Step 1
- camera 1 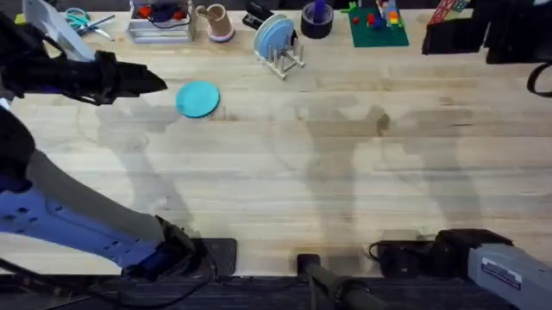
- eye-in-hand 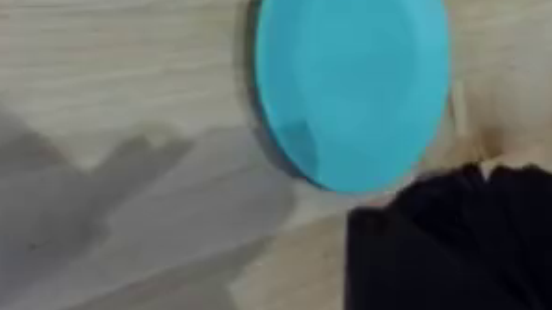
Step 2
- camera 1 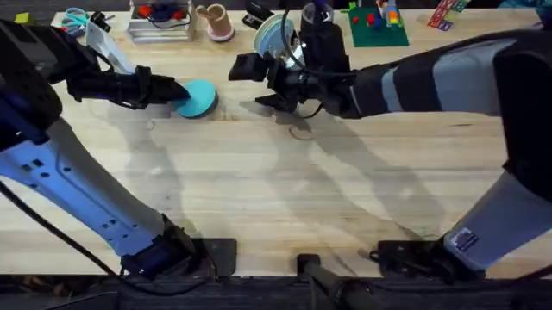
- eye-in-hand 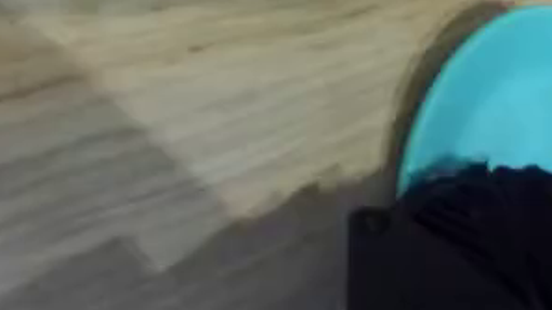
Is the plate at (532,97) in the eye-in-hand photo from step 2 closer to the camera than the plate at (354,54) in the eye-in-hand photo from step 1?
yes
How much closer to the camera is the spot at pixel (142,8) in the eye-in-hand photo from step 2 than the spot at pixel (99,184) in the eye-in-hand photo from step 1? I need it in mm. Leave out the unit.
95
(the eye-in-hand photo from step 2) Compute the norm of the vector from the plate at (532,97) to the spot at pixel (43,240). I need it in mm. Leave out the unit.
162
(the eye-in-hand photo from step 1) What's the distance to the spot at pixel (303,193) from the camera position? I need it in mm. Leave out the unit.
280
